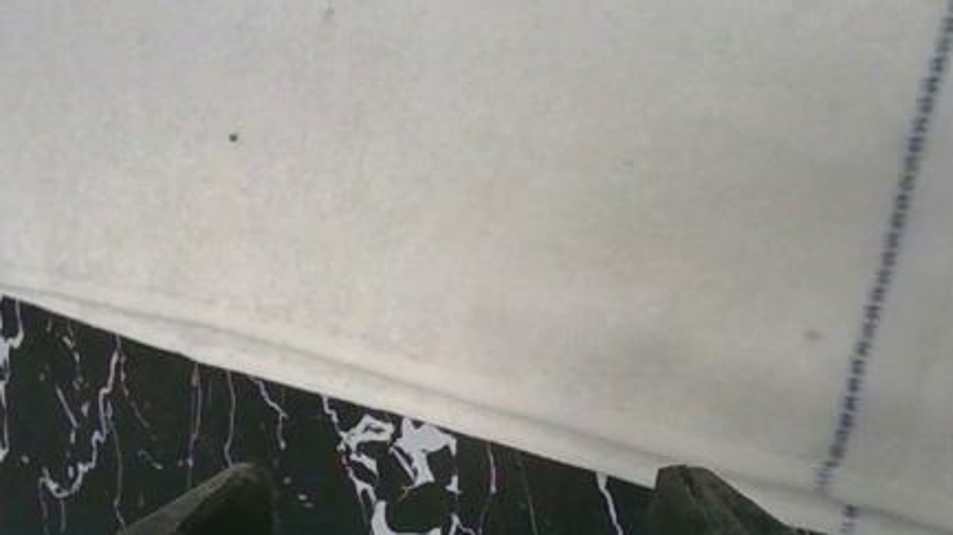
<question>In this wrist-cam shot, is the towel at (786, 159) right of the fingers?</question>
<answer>Yes.</answer>
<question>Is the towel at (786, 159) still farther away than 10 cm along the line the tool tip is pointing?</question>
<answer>No.</answer>
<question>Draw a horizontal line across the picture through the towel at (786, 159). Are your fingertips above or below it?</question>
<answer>Below.</answer>
